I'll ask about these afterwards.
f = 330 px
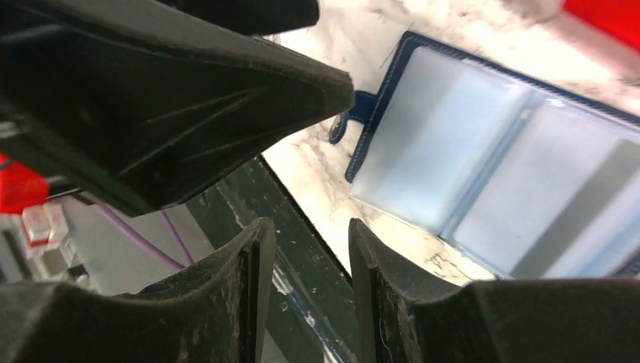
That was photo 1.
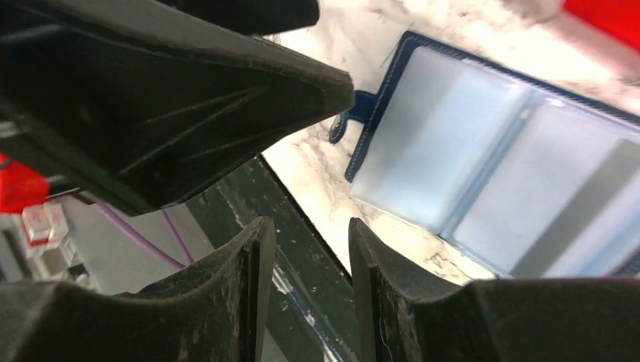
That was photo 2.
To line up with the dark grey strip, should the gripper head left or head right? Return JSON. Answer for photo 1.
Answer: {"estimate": "right"}
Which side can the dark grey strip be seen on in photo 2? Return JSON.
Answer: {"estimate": "right"}
